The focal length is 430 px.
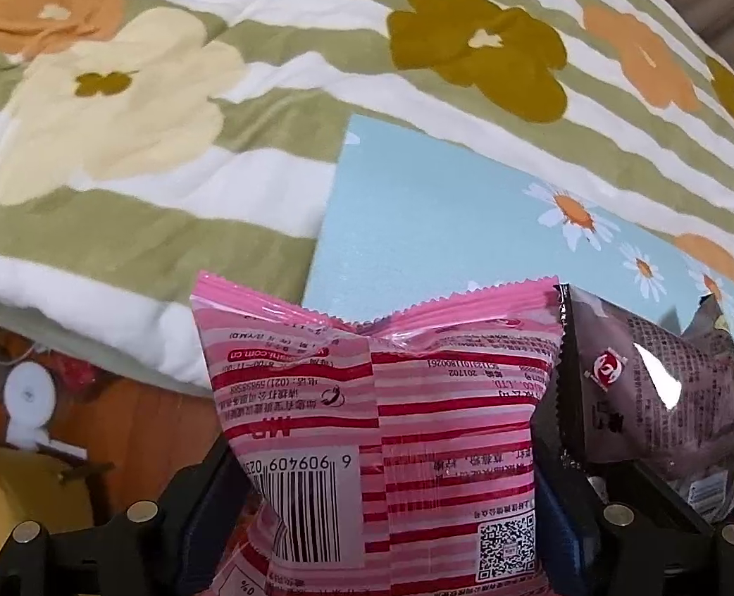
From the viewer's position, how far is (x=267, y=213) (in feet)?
1.098

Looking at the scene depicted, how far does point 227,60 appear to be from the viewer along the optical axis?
0.390m

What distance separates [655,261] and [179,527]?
26.4cm

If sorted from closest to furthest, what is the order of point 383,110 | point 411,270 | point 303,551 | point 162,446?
point 303,551
point 411,270
point 383,110
point 162,446

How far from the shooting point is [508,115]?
1.522 feet

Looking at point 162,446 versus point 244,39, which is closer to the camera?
point 244,39

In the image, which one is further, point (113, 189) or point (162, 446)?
point (162, 446)

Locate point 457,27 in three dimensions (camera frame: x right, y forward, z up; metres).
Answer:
(0.116, 0.488, 0.362)

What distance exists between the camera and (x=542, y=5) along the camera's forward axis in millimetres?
570

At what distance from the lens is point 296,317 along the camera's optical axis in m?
0.099

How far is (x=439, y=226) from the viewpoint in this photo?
17.9cm

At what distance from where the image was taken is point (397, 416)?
0.088m

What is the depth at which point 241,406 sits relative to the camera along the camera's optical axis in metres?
0.091

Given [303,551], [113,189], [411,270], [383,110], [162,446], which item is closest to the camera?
[303,551]

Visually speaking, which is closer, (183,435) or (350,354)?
(350,354)

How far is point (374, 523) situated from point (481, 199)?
0.500 feet

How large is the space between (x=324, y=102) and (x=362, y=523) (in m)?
0.377

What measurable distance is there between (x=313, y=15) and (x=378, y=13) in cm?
8.1

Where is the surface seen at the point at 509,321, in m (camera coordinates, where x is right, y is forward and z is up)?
(0.035, 0.102, -0.006)

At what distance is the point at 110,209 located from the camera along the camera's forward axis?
0.294 metres

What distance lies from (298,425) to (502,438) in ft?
0.143

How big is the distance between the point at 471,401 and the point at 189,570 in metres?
0.068

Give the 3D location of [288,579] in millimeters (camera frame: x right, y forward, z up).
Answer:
(-18, 82, -63)
